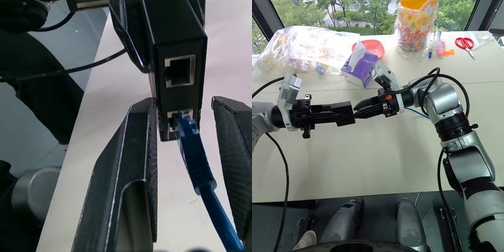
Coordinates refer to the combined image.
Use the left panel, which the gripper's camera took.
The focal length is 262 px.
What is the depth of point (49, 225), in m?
0.24
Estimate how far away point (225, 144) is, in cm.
8.5
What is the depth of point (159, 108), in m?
0.11
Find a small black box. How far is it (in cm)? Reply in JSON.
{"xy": [176, 61], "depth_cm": 9.3}
